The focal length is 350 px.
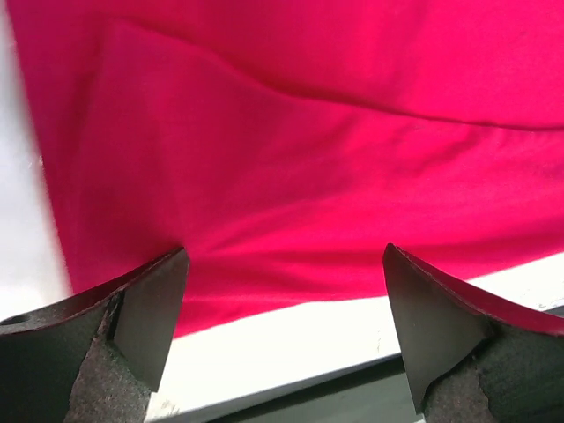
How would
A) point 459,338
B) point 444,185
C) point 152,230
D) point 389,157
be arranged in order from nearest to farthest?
point 459,338
point 152,230
point 389,157
point 444,185

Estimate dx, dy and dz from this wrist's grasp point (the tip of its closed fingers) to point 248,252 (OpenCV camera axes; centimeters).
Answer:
(-1.7, 0.0, 1.7)

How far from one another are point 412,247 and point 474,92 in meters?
0.10

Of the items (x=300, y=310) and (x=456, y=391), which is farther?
(x=300, y=310)

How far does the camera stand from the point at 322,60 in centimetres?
12.9

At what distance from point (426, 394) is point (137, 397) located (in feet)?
0.28

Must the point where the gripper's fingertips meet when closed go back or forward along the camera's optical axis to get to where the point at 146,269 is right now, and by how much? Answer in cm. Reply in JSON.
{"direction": "back", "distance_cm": 3.5}

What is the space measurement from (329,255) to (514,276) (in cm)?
21.3

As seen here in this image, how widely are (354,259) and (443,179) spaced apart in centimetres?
6.6

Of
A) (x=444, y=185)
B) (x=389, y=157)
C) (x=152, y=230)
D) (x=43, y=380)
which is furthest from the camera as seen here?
(x=444, y=185)

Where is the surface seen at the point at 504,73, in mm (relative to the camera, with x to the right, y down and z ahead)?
(106, -68, 166)

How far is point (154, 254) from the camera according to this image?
0.15m

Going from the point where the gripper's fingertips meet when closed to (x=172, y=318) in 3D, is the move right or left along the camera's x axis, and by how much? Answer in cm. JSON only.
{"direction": "left", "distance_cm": 4.2}

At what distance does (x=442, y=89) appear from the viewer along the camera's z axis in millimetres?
159

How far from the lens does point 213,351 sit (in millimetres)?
200

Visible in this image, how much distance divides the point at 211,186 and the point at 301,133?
0.142ft

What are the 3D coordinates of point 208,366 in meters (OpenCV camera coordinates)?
(-0.047, 0.092, 0.206)

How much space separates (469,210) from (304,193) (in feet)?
0.39

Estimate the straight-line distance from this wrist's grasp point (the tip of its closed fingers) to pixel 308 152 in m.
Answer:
0.05

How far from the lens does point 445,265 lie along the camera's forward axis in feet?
0.77

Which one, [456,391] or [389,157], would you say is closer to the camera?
[456,391]

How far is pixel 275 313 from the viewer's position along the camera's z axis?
203mm

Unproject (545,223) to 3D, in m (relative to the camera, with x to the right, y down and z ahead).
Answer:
(0.197, 0.008, 0.260)

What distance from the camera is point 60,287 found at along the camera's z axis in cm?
14.1

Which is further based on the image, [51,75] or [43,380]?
[51,75]

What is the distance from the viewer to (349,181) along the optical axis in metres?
0.17

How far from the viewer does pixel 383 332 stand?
10.46 inches
